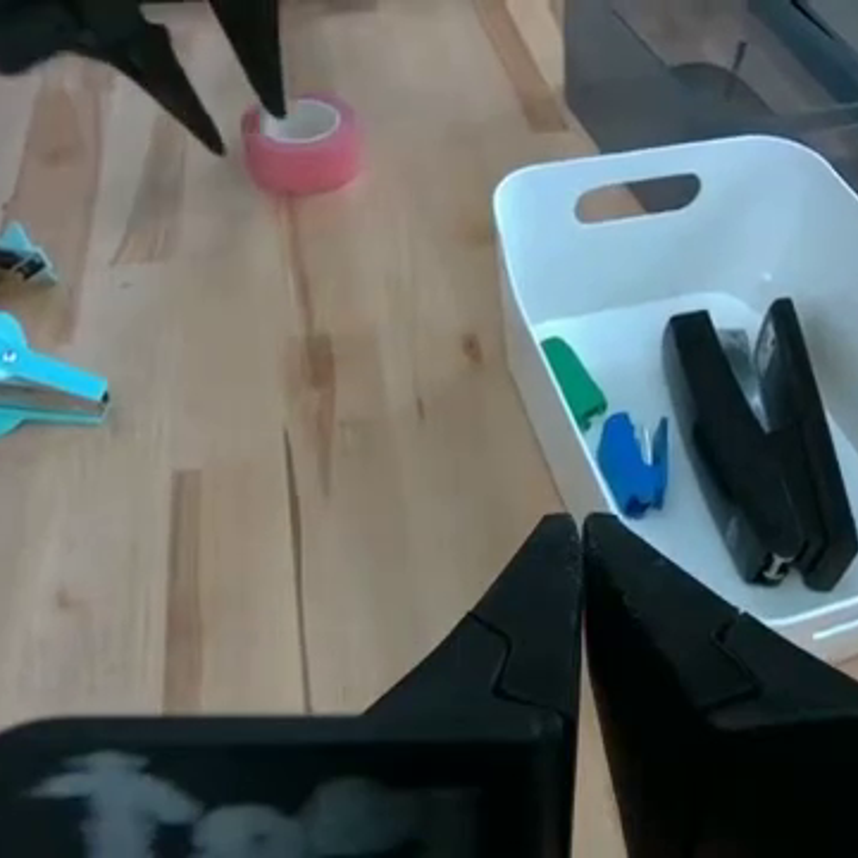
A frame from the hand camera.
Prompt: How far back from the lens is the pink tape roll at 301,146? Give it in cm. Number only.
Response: 39.7

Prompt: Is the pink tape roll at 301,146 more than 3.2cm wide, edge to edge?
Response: yes

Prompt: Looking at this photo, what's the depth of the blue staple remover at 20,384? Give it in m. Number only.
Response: 0.292

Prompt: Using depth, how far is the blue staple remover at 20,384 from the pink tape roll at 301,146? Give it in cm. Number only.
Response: 18.3

